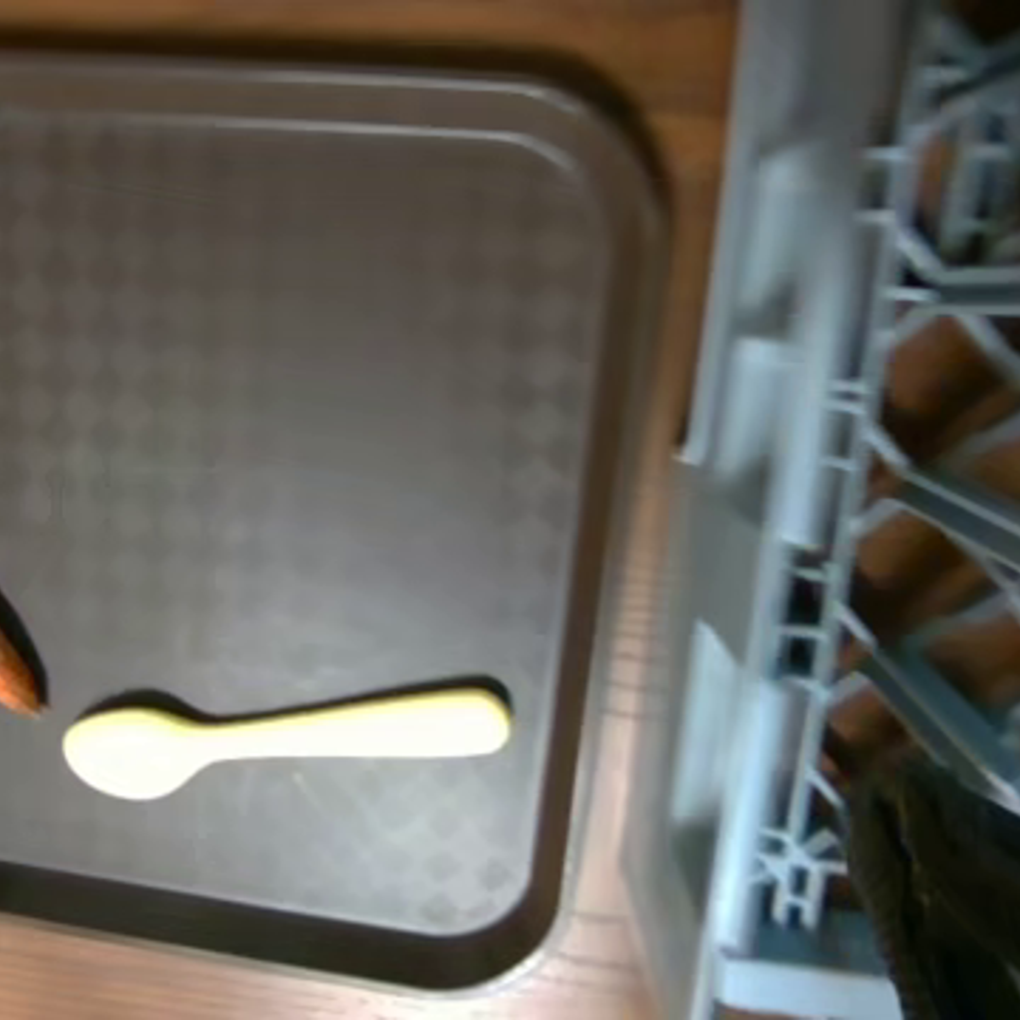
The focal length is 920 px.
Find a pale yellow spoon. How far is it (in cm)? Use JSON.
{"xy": [134, 749], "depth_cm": 32.4}
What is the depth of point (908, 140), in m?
0.24
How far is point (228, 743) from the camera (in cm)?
32.0
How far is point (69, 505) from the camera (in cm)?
31.3
